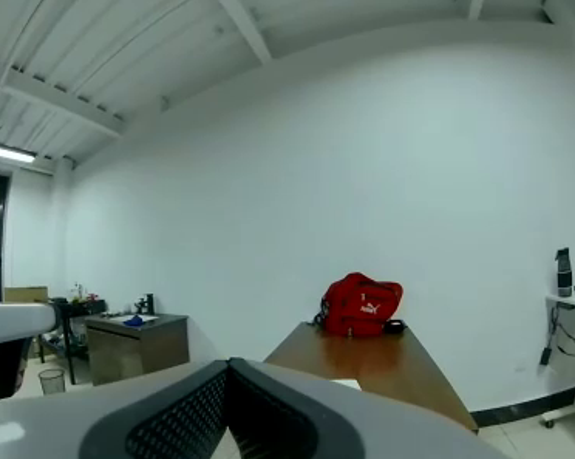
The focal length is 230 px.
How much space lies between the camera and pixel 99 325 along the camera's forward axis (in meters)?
1.28

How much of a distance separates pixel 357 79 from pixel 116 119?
245.6 cm

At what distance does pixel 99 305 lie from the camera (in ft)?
6.06

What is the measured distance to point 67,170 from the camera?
7.973ft

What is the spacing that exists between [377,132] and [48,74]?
2714 millimetres

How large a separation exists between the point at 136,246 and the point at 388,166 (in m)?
2.09

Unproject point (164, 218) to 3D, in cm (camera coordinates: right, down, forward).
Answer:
(-102.2, -10.8, 178.2)

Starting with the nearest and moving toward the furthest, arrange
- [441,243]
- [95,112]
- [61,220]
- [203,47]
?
[441,243], [203,47], [95,112], [61,220]

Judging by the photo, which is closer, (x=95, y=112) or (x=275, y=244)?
(x=275, y=244)

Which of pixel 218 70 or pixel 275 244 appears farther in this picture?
pixel 218 70

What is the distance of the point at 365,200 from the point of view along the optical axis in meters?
1.39

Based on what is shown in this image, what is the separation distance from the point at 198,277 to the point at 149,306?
58.5 centimetres

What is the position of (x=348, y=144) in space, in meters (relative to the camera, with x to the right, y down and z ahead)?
(0.388, -0.525, 1.453)

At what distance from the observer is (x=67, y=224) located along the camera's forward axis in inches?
91.69

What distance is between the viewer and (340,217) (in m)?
1.41

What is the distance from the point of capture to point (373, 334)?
102.4cm

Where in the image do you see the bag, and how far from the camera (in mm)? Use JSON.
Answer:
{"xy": [360, 303], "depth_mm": 1116}

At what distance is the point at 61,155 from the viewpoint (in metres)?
2.32

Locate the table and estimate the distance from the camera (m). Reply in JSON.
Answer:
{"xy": [393, 363], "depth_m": 0.705}
